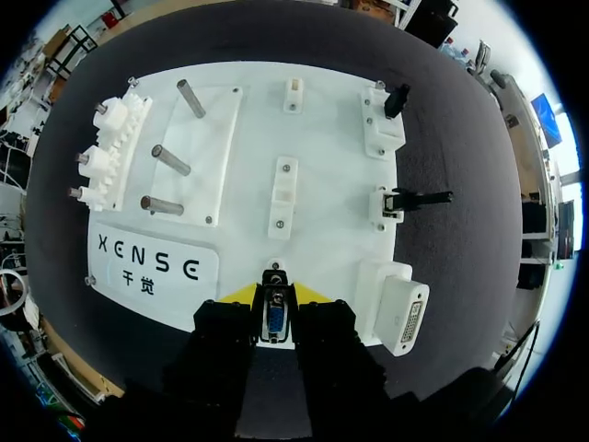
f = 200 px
Prompt: between the white multi-pin socket located at (404, 318) and the surface at (186, 159) which is further from camera
Answer in a sentence.
Response: It would be the surface at (186, 159).

Prompt: At what distance from the camera does the white board located at (331, 230) appear? No need to be exact. Tell me briefly.
Response: 139mm, roughly.

Prompt: I'd like to know the distance between the multi-pin plug located at (274, 314) and the white multi-pin socket located at (404, 318). No need to be exact. Answer in a sentence.
Response: It's about 72mm.

Prompt: Camera-to-surface at (263, 370) range? No need to be exact. Tell me briefly.
Response: Close to 134mm.

Prompt: Please compute the straight-line distance between the white board located at (331, 230) and the black Ethernet plug located at (420, 195). No need to be exact. Tell me briefly.
Response: Roughly 68mm.

Prompt: distance camera the black Ethernet plug located at (420, 195)
No need to be exact. Tell me briefly.
Response: Maybe 90mm.

